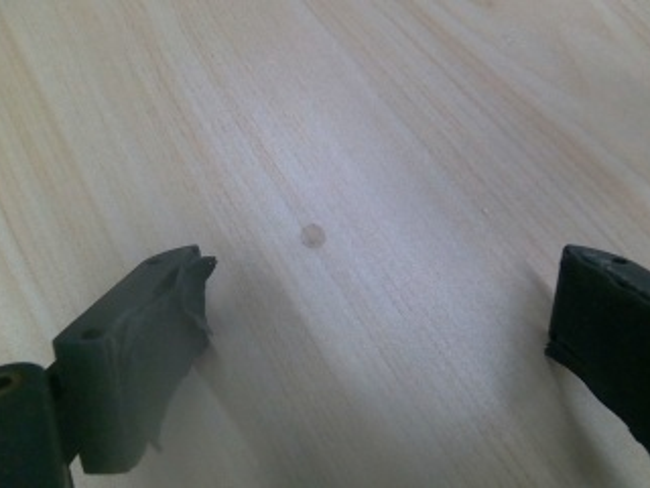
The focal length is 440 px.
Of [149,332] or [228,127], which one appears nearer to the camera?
[149,332]

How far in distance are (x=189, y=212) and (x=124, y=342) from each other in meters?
0.055

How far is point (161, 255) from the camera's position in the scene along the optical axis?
8.7cm

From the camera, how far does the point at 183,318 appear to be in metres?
0.083

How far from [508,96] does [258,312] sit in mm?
91

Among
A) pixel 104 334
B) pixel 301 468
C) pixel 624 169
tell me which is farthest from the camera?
pixel 624 169

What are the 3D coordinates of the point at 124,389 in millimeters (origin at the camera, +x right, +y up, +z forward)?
(-29, -21, 66)

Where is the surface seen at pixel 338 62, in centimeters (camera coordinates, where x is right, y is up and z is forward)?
(0.4, 5.4, 13.0)

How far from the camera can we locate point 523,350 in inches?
3.89

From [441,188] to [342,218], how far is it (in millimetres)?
27

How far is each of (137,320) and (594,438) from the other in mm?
94

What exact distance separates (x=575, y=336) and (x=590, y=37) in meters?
0.100

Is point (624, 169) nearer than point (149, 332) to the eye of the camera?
No

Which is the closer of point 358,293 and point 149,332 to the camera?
point 149,332

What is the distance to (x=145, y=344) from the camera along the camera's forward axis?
0.232 ft

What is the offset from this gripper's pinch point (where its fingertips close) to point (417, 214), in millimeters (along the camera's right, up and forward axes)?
(11, 14, 0)

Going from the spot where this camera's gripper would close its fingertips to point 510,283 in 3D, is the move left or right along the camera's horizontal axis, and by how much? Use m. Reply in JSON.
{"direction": "right", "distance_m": 0.032}

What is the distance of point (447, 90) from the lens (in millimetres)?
125

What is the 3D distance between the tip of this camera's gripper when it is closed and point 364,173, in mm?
25

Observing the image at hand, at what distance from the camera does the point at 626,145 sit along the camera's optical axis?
116 mm

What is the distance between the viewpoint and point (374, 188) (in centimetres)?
11.5

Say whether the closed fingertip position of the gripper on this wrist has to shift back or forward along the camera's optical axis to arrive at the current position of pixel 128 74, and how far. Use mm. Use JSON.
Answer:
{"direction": "forward", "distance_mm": 21}

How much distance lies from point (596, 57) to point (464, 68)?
0.039 m

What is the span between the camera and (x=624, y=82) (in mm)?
123

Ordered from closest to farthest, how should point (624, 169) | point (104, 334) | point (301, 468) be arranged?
point (104, 334), point (301, 468), point (624, 169)

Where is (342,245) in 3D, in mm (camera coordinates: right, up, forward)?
(4, 0, 110)

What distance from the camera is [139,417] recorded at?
0.070 metres
